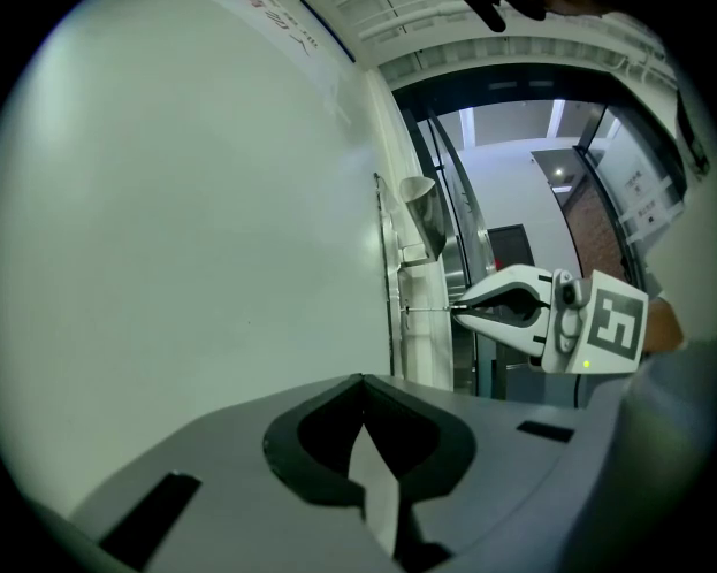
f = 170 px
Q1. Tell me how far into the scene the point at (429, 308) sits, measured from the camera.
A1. about 10.1 inches

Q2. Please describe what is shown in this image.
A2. The wide-angle view shows a gripper's dark fingertips in the foreground, a large pale surface on the left, and a second gripper with a black and white marker on the right, with a glass-panelled interior behind it.

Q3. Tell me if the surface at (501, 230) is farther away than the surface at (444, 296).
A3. yes

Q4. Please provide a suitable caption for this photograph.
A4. A white and black gripper bearing a square printed marker holds a thin object beside a large pale surface.

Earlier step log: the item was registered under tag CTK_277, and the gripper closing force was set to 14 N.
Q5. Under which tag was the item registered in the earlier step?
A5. CTK_277

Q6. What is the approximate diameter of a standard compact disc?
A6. About 12 centimetres

